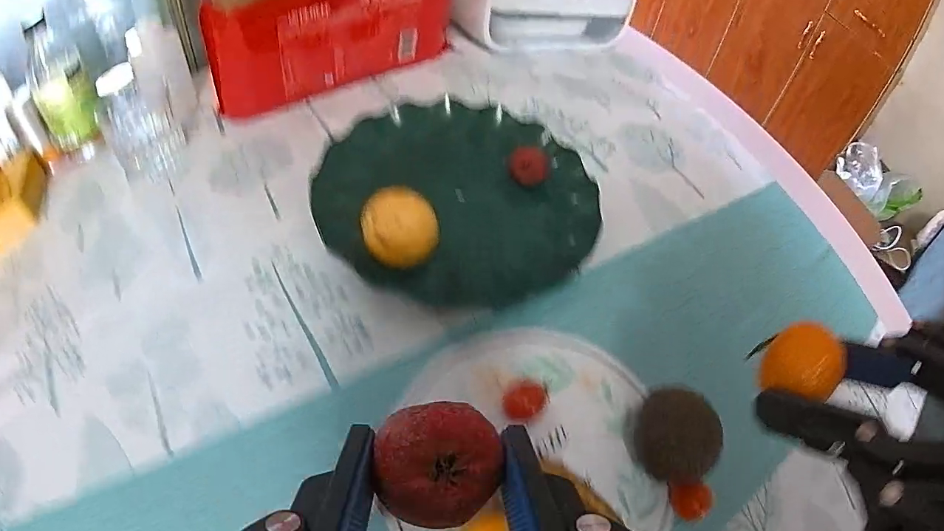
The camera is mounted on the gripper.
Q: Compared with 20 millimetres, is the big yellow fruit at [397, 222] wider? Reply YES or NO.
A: YES
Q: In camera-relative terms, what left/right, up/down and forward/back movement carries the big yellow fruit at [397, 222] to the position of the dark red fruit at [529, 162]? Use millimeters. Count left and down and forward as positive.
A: -108, -71, 69
